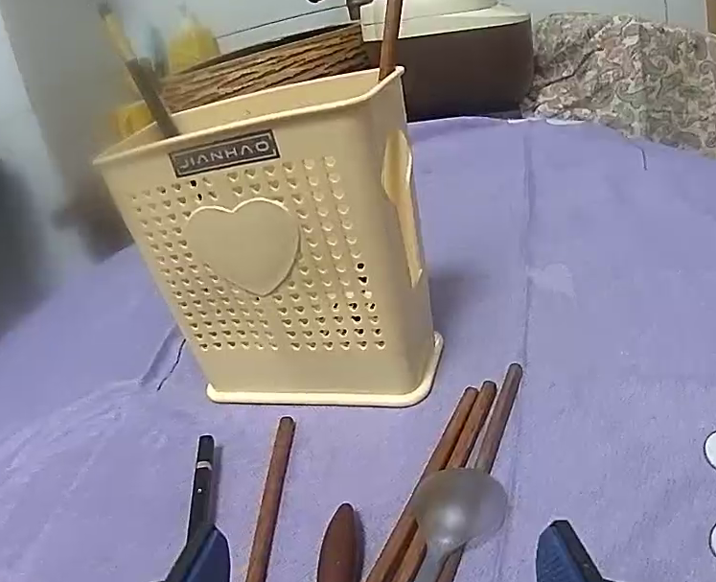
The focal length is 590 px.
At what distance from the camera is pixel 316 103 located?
282 mm

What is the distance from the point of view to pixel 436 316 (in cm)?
35.1

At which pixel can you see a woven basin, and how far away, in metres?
[278,58], 0.820 metres

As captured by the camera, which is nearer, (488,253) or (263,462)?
(263,462)

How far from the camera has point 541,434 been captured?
0.251m

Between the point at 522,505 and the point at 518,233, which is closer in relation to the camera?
the point at 522,505

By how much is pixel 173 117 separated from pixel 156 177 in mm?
73

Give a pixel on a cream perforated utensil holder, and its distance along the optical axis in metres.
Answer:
(286, 260), 0.260 metres

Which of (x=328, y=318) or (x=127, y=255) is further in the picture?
(x=127, y=255)

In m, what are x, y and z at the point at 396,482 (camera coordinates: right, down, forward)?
(0.017, 0.084, 0.249)

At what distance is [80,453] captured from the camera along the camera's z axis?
316mm

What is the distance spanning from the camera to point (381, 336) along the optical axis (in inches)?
10.73

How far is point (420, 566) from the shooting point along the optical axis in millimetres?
200

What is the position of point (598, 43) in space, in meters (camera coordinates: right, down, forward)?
(0.328, -0.359, 0.730)

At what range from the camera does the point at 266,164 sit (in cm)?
23.6

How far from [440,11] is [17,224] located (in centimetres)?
86.6

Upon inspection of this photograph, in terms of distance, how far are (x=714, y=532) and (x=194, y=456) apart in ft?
0.820

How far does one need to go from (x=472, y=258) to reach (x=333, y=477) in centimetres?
19.9

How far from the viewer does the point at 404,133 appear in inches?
10.45
